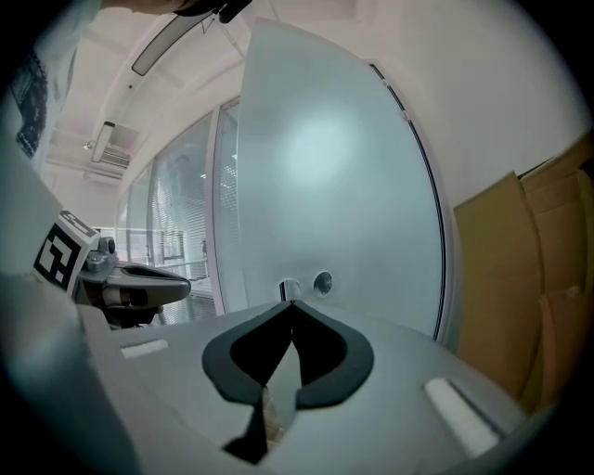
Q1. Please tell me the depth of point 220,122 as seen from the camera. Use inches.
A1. 32.8 in

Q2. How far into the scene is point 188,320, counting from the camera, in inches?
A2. 35.9 in

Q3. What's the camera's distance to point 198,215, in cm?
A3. 84.5 cm

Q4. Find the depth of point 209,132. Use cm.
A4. 85.1 cm

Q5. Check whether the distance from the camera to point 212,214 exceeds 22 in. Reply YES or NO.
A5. YES

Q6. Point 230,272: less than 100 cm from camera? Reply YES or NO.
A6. YES

